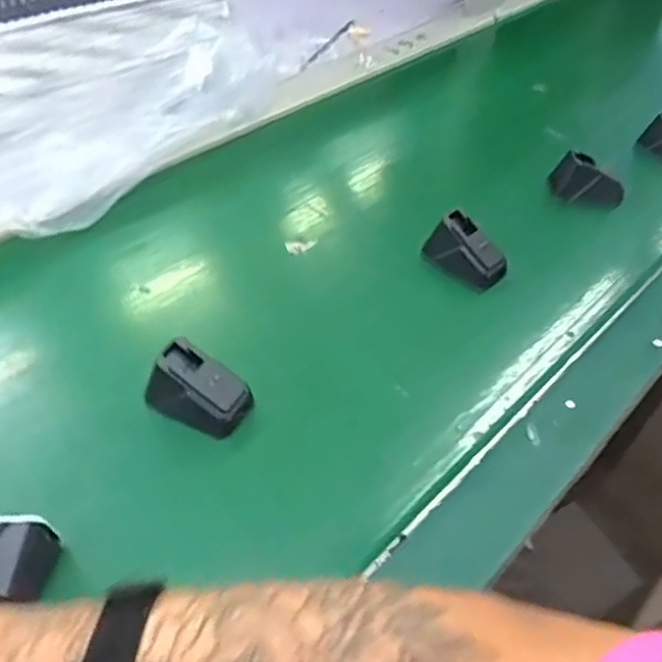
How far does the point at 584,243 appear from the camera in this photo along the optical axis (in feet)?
3.365

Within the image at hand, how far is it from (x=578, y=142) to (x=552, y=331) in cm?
44.1

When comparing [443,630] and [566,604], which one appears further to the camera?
[566,604]

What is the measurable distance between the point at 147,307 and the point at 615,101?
2.516 feet

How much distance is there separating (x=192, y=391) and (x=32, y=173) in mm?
285

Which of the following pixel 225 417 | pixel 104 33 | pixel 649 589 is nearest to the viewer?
pixel 225 417

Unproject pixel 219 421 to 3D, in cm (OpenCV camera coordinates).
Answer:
(-7.3, 5.9, 45.6)

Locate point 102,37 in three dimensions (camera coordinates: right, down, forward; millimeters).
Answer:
(-216, -278, 657)

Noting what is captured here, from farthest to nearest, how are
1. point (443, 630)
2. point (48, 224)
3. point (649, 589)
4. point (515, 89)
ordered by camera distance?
point (649, 589) > point (515, 89) > point (48, 224) > point (443, 630)

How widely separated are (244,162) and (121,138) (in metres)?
0.513

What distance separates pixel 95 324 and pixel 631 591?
3.247 ft

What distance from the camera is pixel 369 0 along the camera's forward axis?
39.99 inches

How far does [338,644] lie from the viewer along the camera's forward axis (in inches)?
9.93

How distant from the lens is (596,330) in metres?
0.564

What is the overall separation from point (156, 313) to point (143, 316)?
0.023m

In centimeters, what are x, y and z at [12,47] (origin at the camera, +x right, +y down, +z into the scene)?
(-27.6, -24.6, 60.4)

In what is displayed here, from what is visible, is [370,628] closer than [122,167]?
Yes

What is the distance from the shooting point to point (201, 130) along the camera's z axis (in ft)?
2.168

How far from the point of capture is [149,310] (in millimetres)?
1173

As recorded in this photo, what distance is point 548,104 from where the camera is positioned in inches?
36.42

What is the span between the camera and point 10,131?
632mm

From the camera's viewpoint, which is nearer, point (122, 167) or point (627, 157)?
point (122, 167)

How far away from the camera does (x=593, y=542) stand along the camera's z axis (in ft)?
3.864
